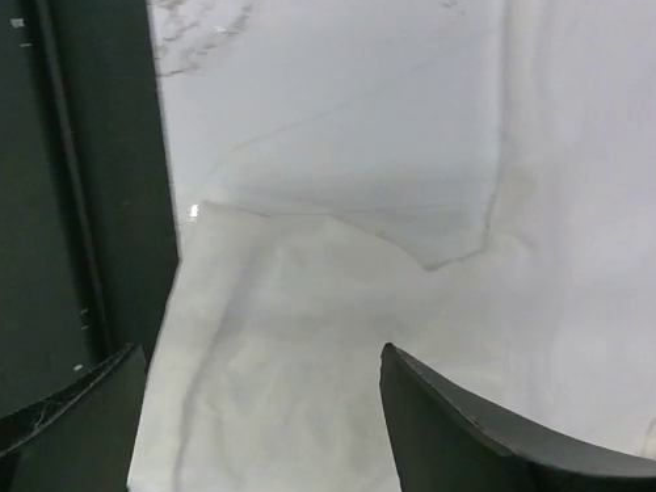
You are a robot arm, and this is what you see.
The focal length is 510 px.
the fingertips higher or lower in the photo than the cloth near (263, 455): higher
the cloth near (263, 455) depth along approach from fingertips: 1.0 cm
